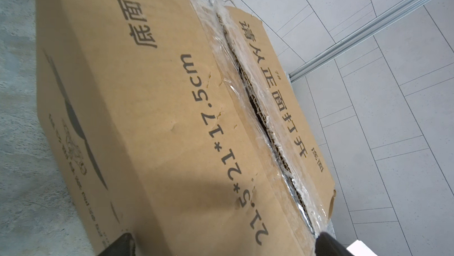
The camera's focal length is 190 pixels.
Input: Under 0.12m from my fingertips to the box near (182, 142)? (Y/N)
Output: Y
